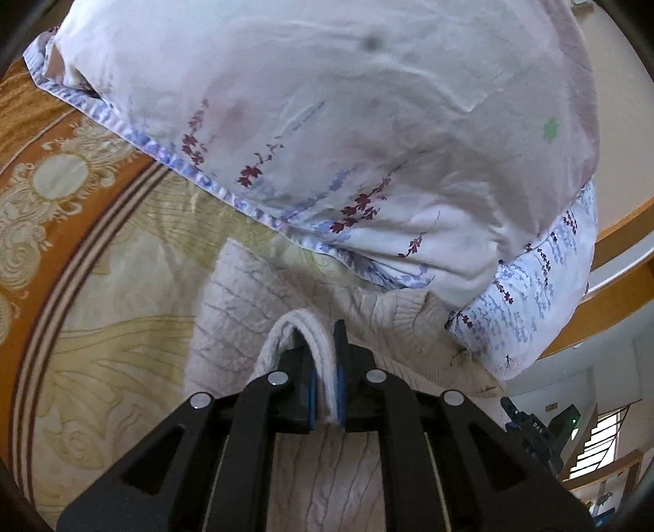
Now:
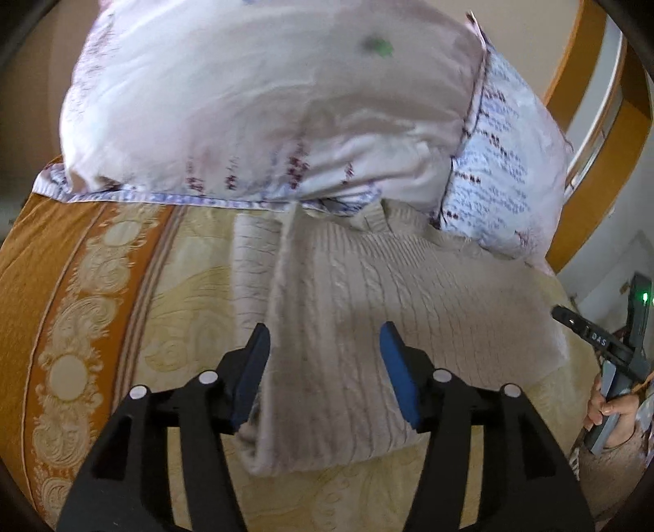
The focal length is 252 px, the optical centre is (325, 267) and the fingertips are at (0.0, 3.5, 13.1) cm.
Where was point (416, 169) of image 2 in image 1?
[476, 272]
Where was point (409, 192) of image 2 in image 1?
[454, 294]
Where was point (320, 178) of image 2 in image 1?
[376, 236]
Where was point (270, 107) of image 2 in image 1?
[389, 102]
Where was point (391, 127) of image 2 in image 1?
[485, 214]
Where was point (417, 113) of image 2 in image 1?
[516, 212]
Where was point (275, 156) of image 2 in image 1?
[342, 179]
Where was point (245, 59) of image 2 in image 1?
[406, 3]
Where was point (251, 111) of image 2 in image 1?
[355, 87]
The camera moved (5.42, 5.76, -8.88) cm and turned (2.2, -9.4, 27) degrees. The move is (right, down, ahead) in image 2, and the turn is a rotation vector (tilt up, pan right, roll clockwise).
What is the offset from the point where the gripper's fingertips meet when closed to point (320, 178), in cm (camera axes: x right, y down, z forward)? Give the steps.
Same point in image 1: (376, 236)
Lens distortion: small
With the camera's turn undone = (376, 236) rotated by (-2.2, 9.4, -27) degrees = (400, 214)
Parallax in x = 400 - 320 = 80 px
Pixels from centre = 400 - 325 = 75 px
Depth = (focal length * move right - pixels from centre * move ahead) / parallax = (252 * 5.42 - 75 * (-8.88)) / 80 = (1365.84 - (-666)) / 80 = 2031.84 / 80 = 25.4 cm
Right of the camera: about -0.5 cm
Down from the camera: about -9.4 cm
From the fingertips = (right, down, depth) - fingertips = (-0.5, -9.4, 25.4) - (0.0, 3.5, 13.1) = (-0.5, -12.9, 12.3) cm
Between the fingers? no
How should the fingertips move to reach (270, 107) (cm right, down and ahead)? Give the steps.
Same point in image 1: (389, 102)
Lens distortion: too large to triangulate
Depth by eye: about 18.1 cm
Right of the camera: about -4.7 cm
Down from the camera: about -13.7 cm
From the fingertips = (right, down, depth) - fingertips = (-4.7, -13.7, 18.1) - (0.0, 3.5, 13.1) = (-4.7, -17.2, 5.0) cm
Between the fingers? no
